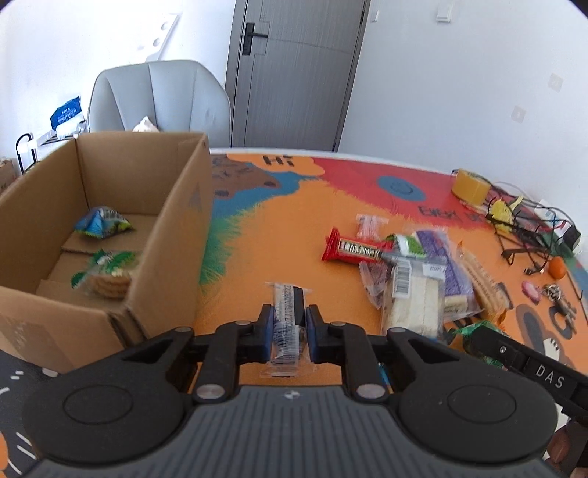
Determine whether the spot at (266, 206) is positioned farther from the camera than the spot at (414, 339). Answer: Yes.
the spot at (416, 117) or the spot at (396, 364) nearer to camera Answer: The spot at (396, 364).
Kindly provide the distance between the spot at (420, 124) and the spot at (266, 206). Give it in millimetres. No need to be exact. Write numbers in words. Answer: One thousand one hundred thirty-two millimetres.
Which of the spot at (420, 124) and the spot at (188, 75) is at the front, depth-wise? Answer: The spot at (188, 75).
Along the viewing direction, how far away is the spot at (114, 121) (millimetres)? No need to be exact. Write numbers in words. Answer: Five hundred ninety-five millimetres.
